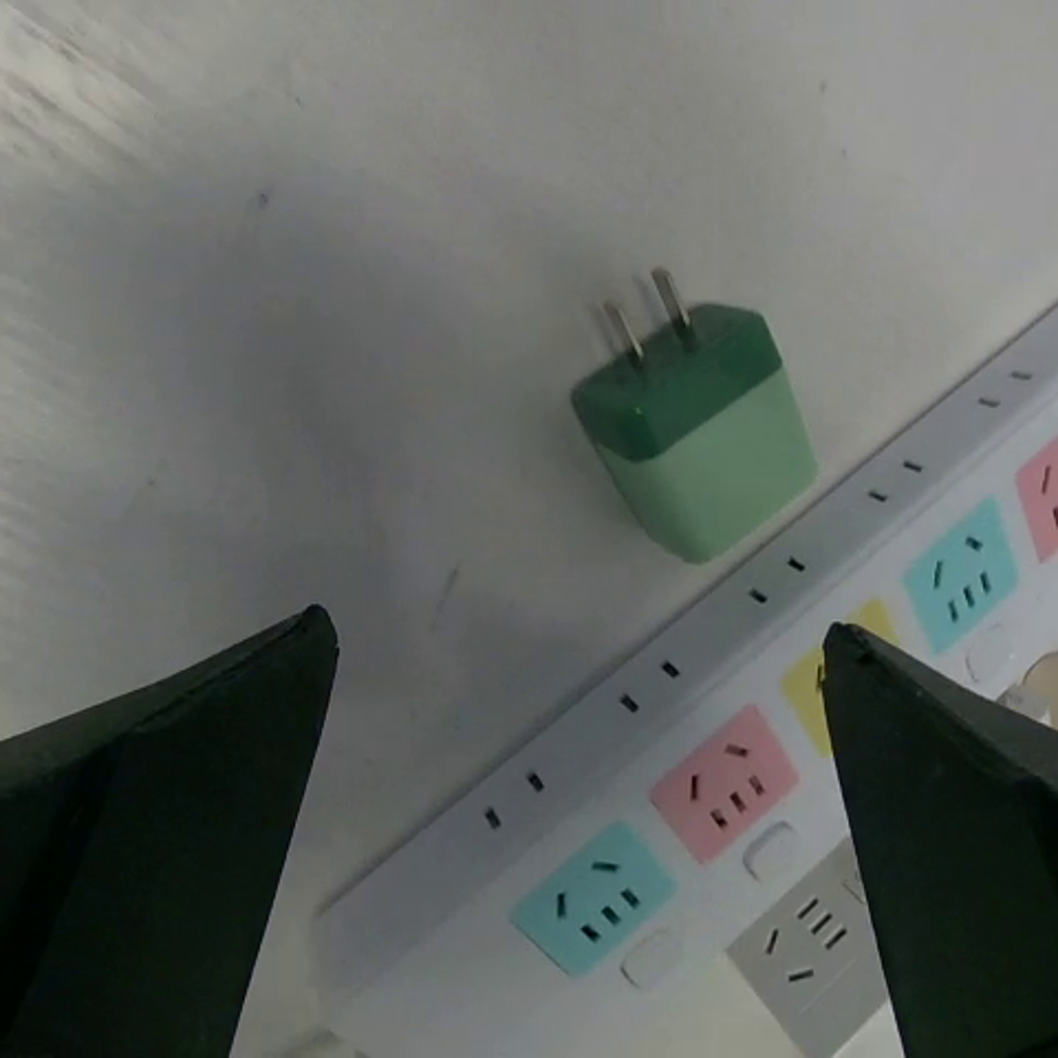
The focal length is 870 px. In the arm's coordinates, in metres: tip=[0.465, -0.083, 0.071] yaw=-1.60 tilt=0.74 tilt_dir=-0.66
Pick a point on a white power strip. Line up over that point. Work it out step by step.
White power strip: pixel (527, 931)
Spot straight below the gripper: (469, 546)
Error right in the picture ≈ 0.001 m
Error up in the picture ≈ -0.086 m
Picture right, in the arm's axes = (cos(yaw), sin(yaw)) = (cos(-1.60), sin(-1.60)) = (-0.029, -1.000)
Picture up, in the arm's axes = (-sin(yaw), cos(yaw)) = (1.000, -0.029)
Move = error right × picture right + error up × picture up = 0.001 × (-0.029, -1.000) + (-0.086) × (1.000, -0.029) = (-0.086, 0.001) m
Goal = tip + move = (0.465, -0.083) + (-0.086, 0.001) = (0.379, -0.082) m
Distance to move = √((-0.086)² + 0.001²) = 0.086 m
Lined up before moving (within 0.02 m)? 0.086 ≥ 0.02, so no
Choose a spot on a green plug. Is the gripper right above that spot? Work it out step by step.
Green plug: pixel (693, 424)
Spot straight below the gripper: (469, 546)
Error right in the picture ≈ 0.040 m
Error up in the picture ≈ 0.029 m
Picture right, in the arm's axes = (cos(yaw), sin(yaw)) = (cos(-1.60), sin(-1.60)) = (-0.029, -1.000)
Picture up, in the arm's axes = (-sin(yaw), cos(yaw)) = (1.000, -0.029)
Move = error right × picture right + error up × picture up = 0.040 × (-0.029, -1.000) + 0.029 × (1.000, -0.029) = (0.028, -0.041) m
Goal = tip + move = (0.465, -0.083) + (0.028, -0.041) = (0.493, -0.124) m
Distance to move = √(0.028² + (-0.041)²) = 0.050 m
Lined up (within 0.02 m)? 0.050 ≥ 0.02, so no
